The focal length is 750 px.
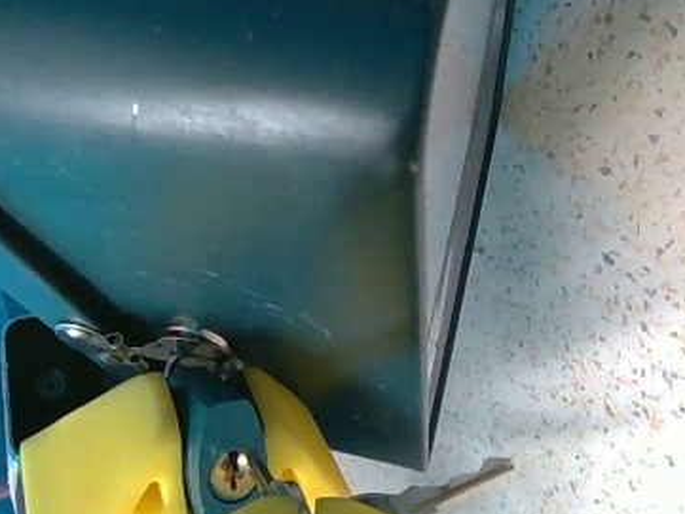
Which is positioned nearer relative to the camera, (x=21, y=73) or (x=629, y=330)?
(x=21, y=73)

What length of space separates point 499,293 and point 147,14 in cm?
23.0

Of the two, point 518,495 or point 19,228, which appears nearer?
point 19,228

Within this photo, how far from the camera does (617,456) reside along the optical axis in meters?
0.241

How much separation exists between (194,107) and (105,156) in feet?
0.045

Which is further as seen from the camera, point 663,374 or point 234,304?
point 663,374

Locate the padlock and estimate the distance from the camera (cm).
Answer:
[219,446], 11.5 cm

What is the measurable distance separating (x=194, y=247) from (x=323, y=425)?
0.078m

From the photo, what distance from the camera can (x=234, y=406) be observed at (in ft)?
0.382

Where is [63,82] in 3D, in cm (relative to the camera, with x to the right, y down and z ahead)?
(-2.8, -1.7, 7.2)

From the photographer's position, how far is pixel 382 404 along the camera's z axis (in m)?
0.141

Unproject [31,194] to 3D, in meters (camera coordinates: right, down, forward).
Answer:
(-0.038, -0.008, 0.089)

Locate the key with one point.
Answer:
(454, 484)

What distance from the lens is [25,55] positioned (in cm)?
7.1

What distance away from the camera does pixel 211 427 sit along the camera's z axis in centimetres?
11.4

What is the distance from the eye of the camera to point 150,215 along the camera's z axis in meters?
0.089

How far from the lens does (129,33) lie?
0.227 ft

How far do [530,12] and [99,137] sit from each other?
0.582 feet

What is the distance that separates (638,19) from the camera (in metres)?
0.185
